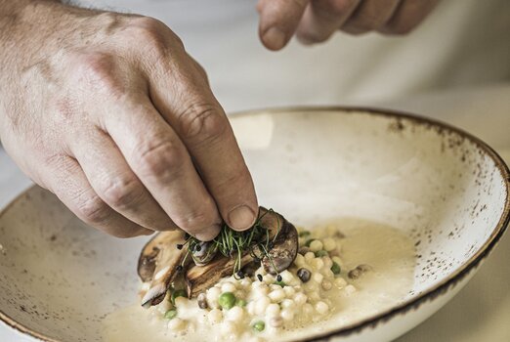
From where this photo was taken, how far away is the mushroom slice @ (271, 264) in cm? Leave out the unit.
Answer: 45.3
